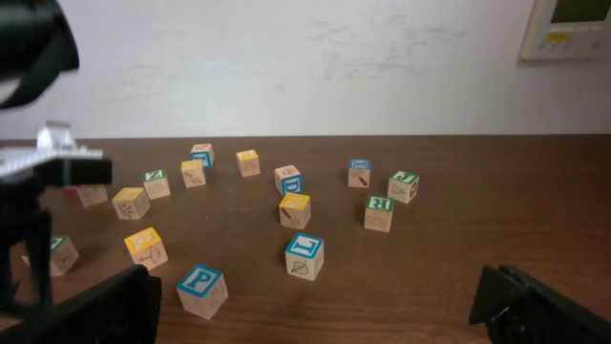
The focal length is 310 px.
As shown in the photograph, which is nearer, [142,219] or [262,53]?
[142,219]

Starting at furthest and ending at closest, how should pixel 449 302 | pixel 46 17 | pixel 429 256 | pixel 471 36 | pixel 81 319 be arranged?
pixel 471 36
pixel 429 256
pixel 449 302
pixel 46 17
pixel 81 319

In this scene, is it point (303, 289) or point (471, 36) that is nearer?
point (303, 289)

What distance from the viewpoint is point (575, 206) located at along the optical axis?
1.332 feet

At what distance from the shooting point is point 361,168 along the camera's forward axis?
17.94 inches

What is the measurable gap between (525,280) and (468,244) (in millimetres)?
311

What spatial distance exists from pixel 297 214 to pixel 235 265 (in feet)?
0.30

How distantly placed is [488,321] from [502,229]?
1.136 ft

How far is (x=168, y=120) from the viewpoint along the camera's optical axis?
652 mm

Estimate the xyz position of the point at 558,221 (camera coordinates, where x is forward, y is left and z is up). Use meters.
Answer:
(0.381, -0.317, -0.063)

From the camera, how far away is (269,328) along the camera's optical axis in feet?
0.87

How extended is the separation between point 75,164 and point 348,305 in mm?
253

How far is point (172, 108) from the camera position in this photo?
63.8cm

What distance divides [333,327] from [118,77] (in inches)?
24.13

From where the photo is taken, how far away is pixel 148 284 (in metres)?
0.08

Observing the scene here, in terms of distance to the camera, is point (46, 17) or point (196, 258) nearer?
point (46, 17)

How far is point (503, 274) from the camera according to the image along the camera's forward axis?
0.255ft

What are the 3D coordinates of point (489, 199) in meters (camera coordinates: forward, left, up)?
(0.427, -0.259, -0.039)

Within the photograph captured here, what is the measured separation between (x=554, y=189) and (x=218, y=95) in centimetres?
58.8

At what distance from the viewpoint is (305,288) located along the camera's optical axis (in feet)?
1.00

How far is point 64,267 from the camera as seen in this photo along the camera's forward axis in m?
0.34

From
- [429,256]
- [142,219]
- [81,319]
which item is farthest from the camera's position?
[142,219]

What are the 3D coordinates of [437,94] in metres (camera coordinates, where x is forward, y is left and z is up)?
(0.594, -0.260, 0.148)
